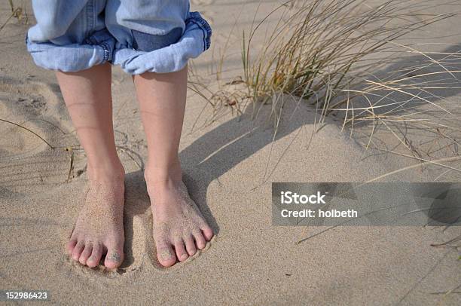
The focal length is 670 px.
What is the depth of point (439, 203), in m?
1.308
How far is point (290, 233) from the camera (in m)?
1.271
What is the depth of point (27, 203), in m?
1.329
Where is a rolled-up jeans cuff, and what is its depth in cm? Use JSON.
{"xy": [169, 53], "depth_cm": 111.2}
